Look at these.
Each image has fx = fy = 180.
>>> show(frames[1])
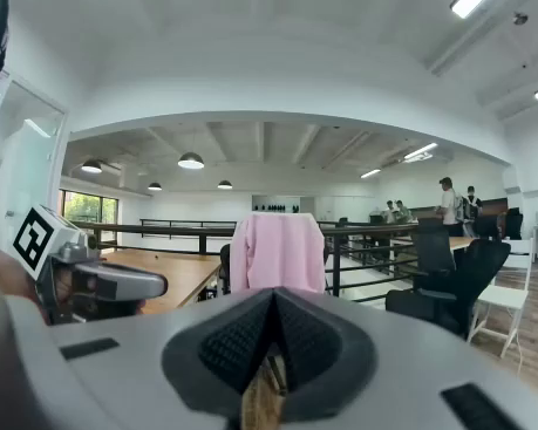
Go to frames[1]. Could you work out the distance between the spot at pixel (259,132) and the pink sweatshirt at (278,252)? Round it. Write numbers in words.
Sixteen feet.
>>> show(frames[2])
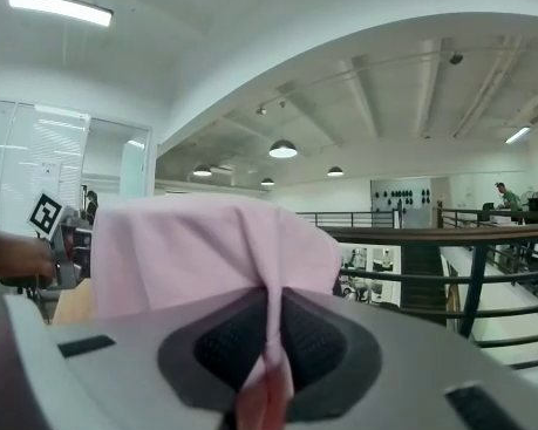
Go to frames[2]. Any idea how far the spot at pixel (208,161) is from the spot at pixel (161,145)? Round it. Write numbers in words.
Twelve feet.
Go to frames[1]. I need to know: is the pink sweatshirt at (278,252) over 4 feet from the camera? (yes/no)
No.
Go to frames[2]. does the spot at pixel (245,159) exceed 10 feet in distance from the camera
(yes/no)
Yes.
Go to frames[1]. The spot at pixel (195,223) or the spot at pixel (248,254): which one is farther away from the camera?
The spot at pixel (195,223).
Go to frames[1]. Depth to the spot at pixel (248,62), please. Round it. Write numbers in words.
Five feet.
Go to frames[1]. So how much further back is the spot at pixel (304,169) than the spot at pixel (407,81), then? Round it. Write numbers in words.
Fourteen feet.
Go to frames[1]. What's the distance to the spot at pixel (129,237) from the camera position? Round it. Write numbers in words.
Twenty feet.
